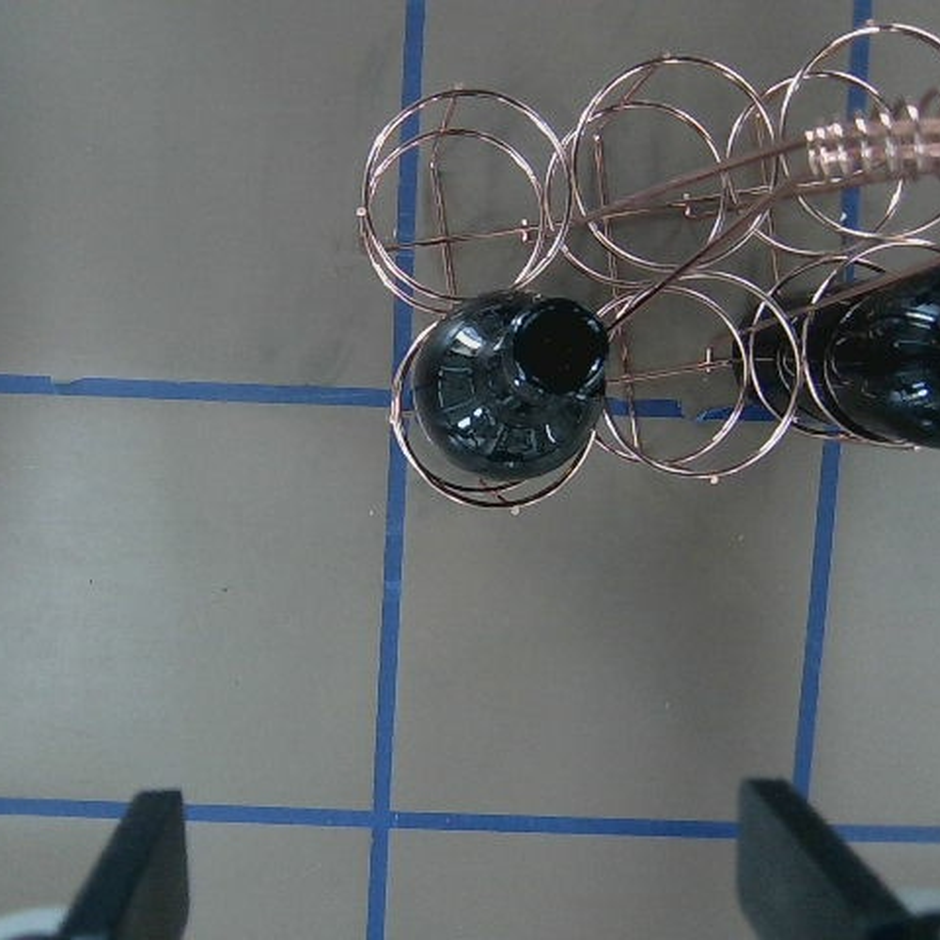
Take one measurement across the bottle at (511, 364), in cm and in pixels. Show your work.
Real size: about 7.0 cm
Edges: (493, 478), (524, 292)
Size in the image = sqrt((524 - 493)^2 + (478 - 292)^2) = 189 px
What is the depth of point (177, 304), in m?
0.486
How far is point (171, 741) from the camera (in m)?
0.508
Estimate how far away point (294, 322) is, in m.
0.487
